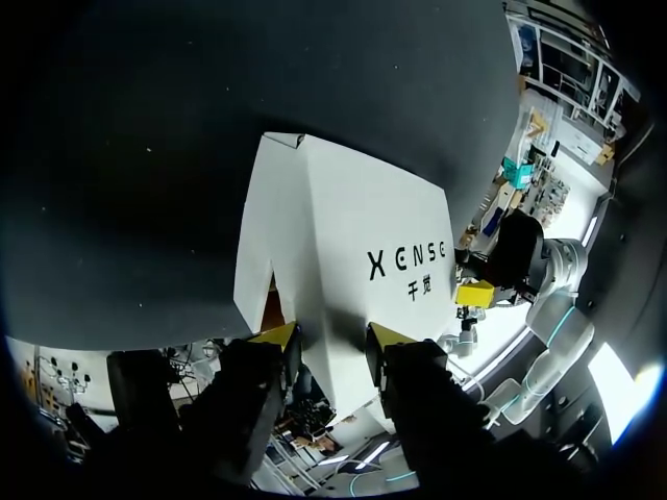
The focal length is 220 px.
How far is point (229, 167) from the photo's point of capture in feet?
0.375

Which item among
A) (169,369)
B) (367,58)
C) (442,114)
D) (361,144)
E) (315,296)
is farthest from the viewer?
(169,369)

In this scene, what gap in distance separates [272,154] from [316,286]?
0.072 m

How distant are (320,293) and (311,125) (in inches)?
4.23

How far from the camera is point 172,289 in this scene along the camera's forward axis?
131mm

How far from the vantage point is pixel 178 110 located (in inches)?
2.95

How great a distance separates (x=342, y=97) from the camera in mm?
128

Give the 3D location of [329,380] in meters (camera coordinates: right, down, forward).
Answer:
(-0.003, 0.065, 0.092)

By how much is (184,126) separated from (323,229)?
9.2 centimetres

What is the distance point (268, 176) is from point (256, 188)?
15 mm

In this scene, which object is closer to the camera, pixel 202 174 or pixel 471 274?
pixel 202 174

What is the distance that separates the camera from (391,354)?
71mm

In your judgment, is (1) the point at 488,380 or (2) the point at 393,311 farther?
(1) the point at 488,380

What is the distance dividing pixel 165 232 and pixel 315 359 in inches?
4.60

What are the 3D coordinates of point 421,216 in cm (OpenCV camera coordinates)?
(6.6, -2.2, 16.0)

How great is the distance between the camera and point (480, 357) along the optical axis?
360.6 centimetres

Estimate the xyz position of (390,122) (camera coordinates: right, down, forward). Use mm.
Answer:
(48, -108, 168)

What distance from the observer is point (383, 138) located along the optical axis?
0.175 meters

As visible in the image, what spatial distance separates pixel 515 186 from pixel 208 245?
1865mm

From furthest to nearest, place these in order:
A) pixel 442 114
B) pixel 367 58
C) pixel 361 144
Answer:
pixel 442 114 → pixel 361 144 → pixel 367 58

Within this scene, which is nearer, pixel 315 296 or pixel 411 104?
pixel 315 296

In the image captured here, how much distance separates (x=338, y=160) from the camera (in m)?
0.100

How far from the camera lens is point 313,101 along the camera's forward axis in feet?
0.391
